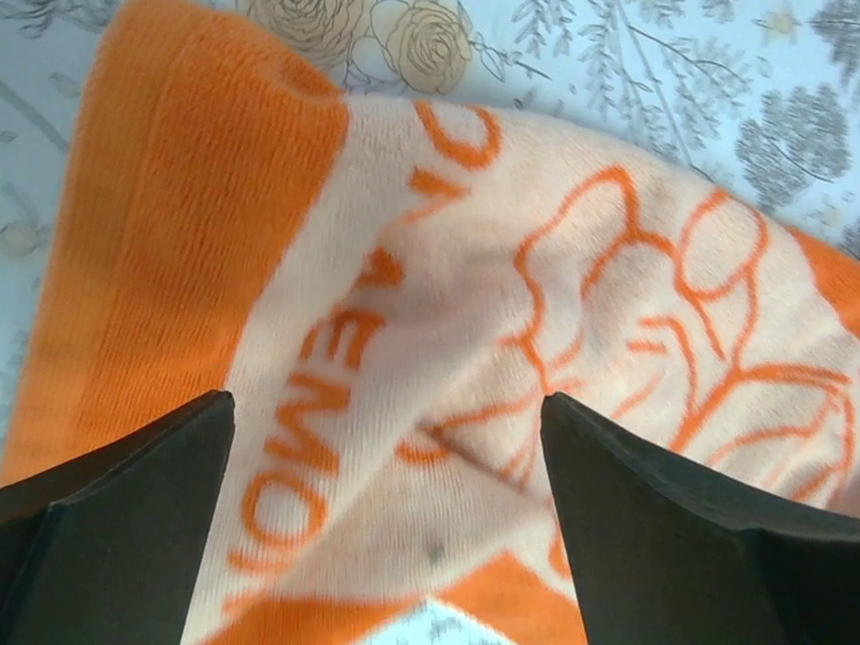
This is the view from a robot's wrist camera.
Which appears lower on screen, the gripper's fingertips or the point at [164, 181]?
The gripper's fingertips.
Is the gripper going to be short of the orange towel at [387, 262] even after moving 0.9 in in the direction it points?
Yes.
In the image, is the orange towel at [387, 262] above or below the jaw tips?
Above.
